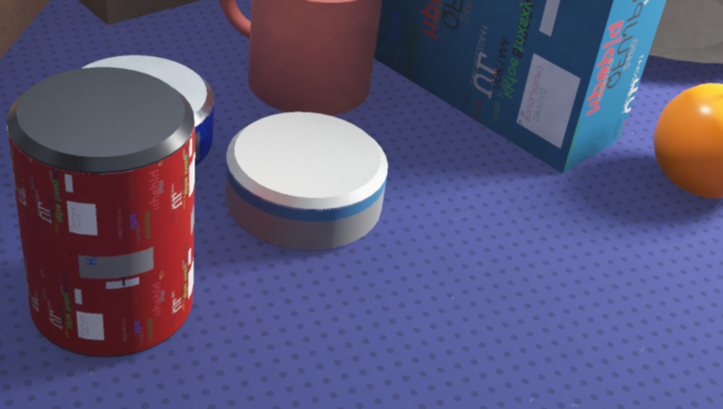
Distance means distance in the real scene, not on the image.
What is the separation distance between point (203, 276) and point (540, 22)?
239mm

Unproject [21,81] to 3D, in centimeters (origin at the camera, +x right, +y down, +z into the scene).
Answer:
(-20.7, -7.5, 61.5)

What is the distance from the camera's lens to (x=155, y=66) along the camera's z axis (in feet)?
1.898

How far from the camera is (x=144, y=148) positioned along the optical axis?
389 millimetres

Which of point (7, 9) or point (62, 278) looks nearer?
point (62, 278)

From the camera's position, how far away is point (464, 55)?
623mm

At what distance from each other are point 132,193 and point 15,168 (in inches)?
1.94

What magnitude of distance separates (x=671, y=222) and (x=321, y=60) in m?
0.223

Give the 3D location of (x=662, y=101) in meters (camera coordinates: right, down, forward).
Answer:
(0.204, -0.070, 0.683)

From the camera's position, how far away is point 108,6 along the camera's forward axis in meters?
0.672

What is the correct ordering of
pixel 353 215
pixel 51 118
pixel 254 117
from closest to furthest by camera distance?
pixel 51 118 < pixel 353 215 < pixel 254 117

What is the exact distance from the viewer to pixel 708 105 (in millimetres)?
566

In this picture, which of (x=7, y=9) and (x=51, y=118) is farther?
(x=7, y=9)

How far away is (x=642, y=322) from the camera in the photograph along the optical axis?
0.507 meters

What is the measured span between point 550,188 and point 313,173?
0.154 meters

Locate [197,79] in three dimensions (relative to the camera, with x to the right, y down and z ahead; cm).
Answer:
(-9.3, -7.1, 57.3)

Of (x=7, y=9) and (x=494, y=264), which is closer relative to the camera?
(x=494, y=264)

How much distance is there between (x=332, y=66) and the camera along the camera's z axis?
0.601 meters

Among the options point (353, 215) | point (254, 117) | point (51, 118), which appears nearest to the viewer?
point (51, 118)

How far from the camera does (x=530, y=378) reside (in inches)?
18.41

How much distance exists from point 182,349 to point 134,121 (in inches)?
4.48

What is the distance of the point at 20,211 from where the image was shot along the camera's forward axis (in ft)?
1.361

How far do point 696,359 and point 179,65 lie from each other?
0.324 m
